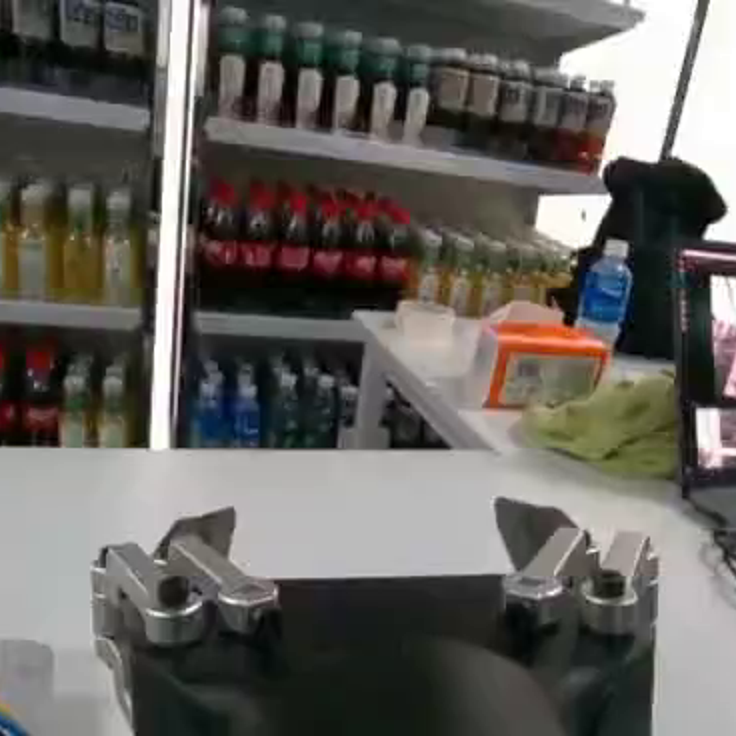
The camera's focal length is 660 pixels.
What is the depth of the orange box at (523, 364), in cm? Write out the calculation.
Physical size ≈ 16.2 cm
Edge pixels: (473, 364), (605, 364)
Size in the image = 605 - 473 = 132 px
Distance = focal length * physical size / size in the image = 660 * 16.2 / 132 = 81.0 cm
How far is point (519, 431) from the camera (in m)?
0.755
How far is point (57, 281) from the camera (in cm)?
121.9
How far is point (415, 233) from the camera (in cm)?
140.0
